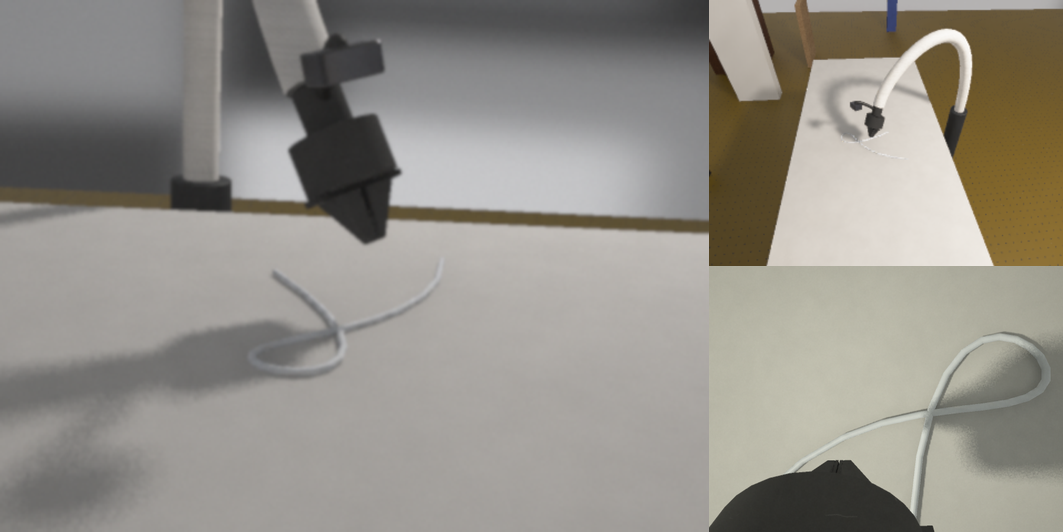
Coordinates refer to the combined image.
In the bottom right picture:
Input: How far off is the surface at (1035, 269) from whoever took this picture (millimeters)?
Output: 181 millimeters
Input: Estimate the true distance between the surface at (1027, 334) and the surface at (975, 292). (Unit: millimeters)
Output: 53 millimeters
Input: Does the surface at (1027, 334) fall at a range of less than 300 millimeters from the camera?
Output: yes
